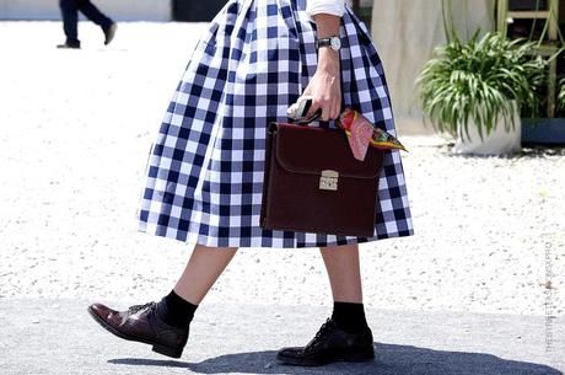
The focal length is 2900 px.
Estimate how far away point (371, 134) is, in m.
8.102
